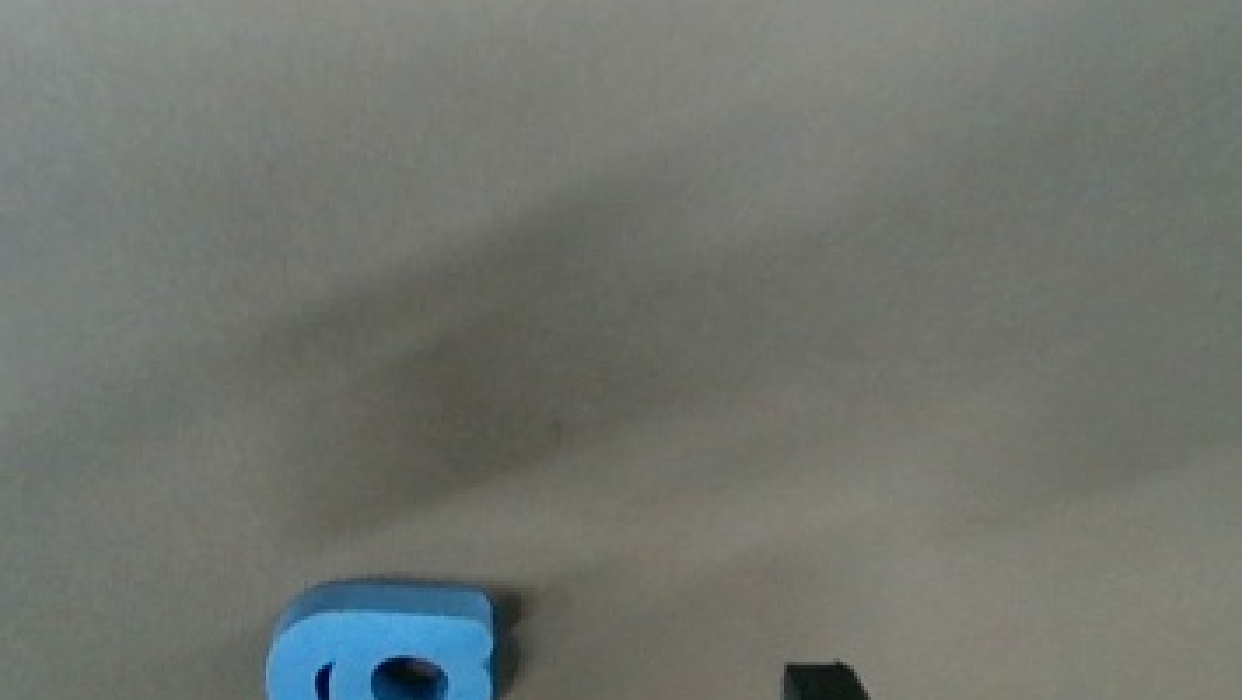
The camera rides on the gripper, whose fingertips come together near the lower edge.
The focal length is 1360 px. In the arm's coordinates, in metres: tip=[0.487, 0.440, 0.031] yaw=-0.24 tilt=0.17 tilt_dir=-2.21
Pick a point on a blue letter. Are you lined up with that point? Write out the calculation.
Blue letter: pixel (386, 663)
Where the gripper would land: (415, 542)
Error right in the image: about -0.005 m
Error up in the image: about -0.018 m
Image right, in the arm's axes = (cos(yaw), sin(yaw)) = (cos(-0.24), sin(-0.24)) = (0.971, -0.238)
Image up, in the arm's axes = (-sin(yaw), cos(yaw)) = (0.238, 0.971)
Move = error right * image right + error up * image up = -0.005 * (0.971, -0.238) + (-0.018) * (0.238, 0.971) = (-0.009, -0.016) m
Goal = tip + move = (0.487, 0.440) + (-0.009, -0.016) = (0.478, 0.424) m
Length of the move = sqrt((-0.009)^2 + (-0.016)^2) = 0.018 m
Lined up (within 0.02 m)? 0.018 < 0.02, so yes
